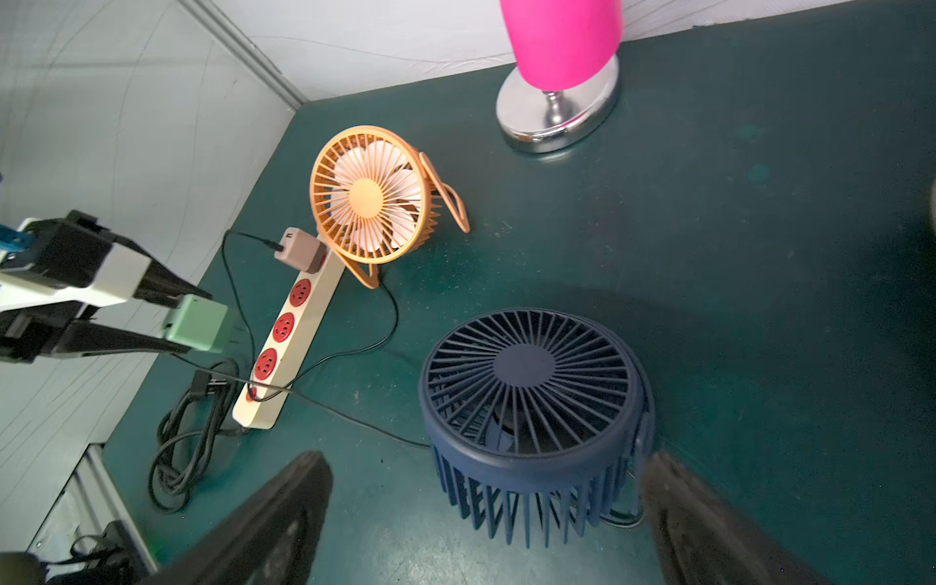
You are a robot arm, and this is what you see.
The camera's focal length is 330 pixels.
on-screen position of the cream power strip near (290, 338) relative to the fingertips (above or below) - above
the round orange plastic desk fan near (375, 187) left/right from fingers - 11 centimeters to the left
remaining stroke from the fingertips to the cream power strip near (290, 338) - 27 centimeters
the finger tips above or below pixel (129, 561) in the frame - above
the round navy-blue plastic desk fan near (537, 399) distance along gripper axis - 8 centimeters
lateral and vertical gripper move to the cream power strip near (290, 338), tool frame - 24 centimeters to the left and 15 centimeters down
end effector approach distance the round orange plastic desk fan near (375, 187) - 29 centimeters
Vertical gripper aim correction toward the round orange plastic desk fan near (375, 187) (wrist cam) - up
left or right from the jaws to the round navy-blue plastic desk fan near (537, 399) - right
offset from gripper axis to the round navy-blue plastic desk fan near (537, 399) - 3 centimeters to the right and 5 centimeters down
